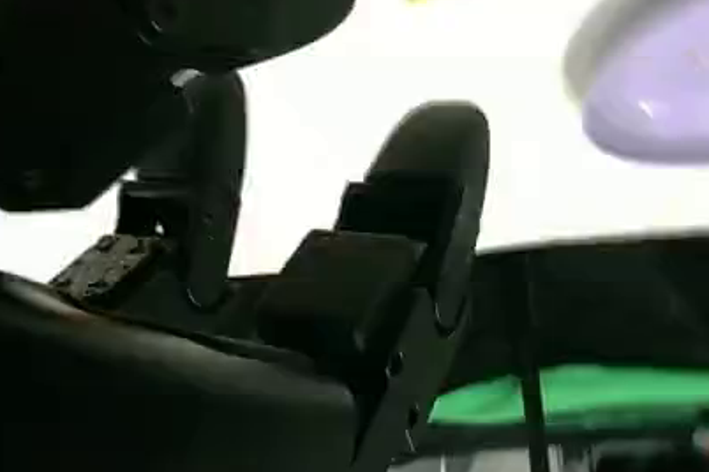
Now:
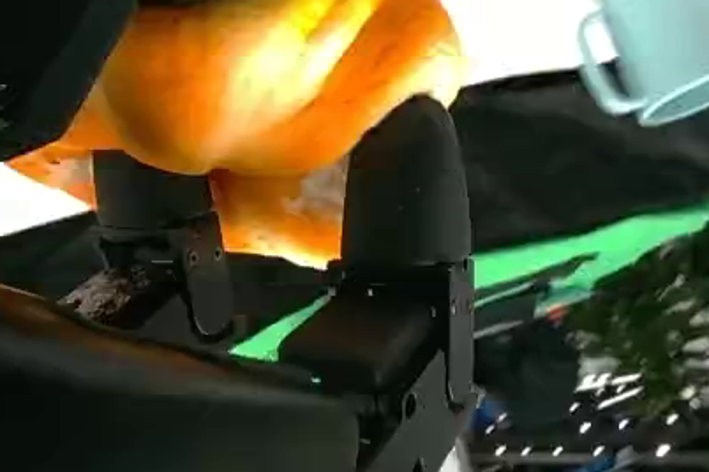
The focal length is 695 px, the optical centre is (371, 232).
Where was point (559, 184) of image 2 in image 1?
out of view
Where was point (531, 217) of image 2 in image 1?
out of view
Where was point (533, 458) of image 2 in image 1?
out of view
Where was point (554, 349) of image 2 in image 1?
out of view
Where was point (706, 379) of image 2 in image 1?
out of view
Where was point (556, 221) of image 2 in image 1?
out of view
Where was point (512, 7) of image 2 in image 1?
out of view
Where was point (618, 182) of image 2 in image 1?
out of view
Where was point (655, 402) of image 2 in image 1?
out of view
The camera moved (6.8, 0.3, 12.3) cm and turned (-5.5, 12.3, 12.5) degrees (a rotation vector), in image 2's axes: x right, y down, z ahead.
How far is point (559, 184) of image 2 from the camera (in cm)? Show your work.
In image 1: out of view, so can't triangulate
Depth ≈ 87.7 cm
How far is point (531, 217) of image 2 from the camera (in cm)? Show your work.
In image 1: out of view, so can't triangulate
Depth ≈ 86.0 cm
